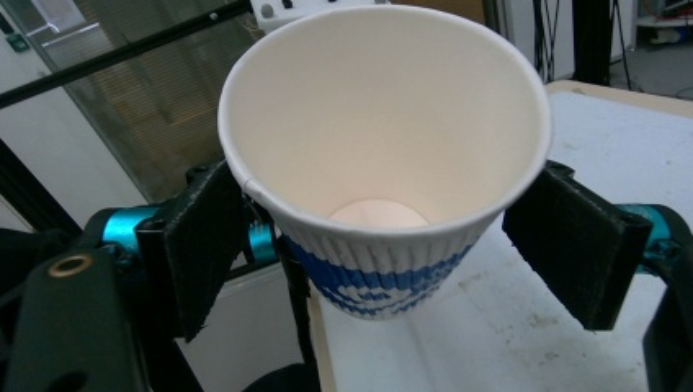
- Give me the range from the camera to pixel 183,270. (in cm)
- around 7.4cm
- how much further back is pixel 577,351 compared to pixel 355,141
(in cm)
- around 14.1cm
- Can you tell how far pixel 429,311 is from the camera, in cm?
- around 33.0cm
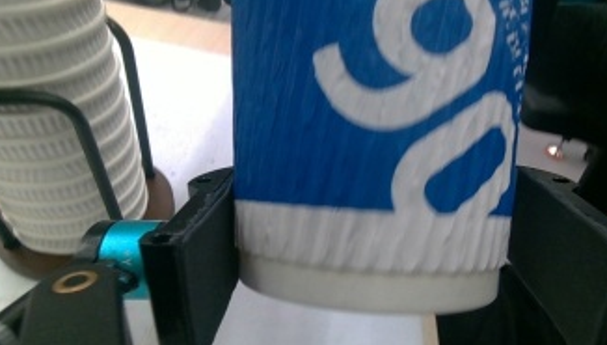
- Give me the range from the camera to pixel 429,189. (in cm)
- around 6.8cm
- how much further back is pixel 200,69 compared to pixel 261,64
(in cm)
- around 37.6cm
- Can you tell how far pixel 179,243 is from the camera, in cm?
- around 7.1cm
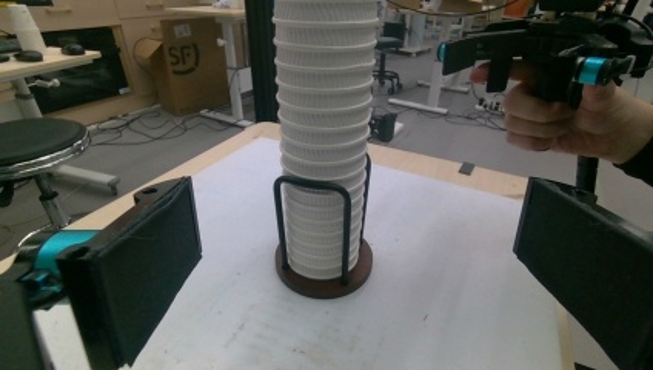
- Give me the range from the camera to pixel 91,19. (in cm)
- around 216.0cm
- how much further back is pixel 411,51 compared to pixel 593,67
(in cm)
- around 399.5cm
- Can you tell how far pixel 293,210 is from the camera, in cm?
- around 30.8cm
